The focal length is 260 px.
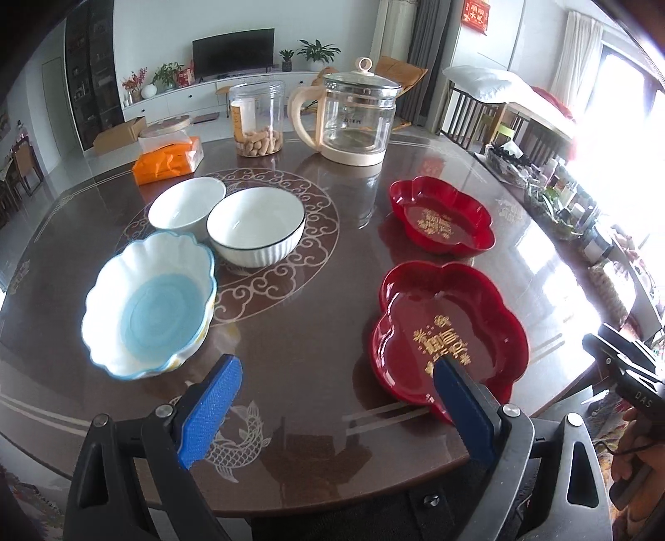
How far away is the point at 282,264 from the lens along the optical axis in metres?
0.308

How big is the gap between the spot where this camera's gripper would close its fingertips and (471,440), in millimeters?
80

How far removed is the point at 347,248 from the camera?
333 mm

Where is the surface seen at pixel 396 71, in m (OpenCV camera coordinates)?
(0.523, -1.863, 1.599)

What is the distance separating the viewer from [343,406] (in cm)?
21.9

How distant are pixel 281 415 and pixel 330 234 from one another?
0.780 feet

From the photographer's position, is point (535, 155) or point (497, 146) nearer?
point (497, 146)

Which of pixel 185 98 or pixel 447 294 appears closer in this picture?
pixel 447 294

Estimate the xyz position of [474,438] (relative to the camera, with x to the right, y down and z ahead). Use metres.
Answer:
(0.048, 0.053, 0.068)

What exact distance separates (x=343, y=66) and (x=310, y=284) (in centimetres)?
289.9

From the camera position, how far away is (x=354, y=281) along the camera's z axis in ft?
0.995

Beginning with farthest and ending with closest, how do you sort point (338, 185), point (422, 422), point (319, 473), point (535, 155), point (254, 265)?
point (535, 155), point (338, 185), point (254, 265), point (422, 422), point (319, 473)

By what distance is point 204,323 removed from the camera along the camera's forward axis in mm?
198

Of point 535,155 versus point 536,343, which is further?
point 535,155

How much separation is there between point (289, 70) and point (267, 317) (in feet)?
9.461

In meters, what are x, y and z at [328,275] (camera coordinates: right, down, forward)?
(-0.009, -0.013, 0.304)

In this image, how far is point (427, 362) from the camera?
235 millimetres

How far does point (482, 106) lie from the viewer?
1400 mm

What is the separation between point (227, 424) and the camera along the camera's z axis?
0.639ft

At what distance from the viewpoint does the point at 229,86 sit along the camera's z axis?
1.815 meters

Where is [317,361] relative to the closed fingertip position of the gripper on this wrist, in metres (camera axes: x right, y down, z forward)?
(-0.018, 0.038, 0.112)

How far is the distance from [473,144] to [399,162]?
1886 millimetres

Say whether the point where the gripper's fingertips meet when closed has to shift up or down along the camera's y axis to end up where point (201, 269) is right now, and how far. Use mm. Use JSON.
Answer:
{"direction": "up", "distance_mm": 54}

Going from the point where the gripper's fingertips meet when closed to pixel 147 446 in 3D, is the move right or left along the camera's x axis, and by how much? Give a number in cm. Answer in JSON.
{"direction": "left", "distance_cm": 5.5}

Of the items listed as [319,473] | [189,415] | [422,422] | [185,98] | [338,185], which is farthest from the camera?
[185,98]

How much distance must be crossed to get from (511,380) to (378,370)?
0.467 ft
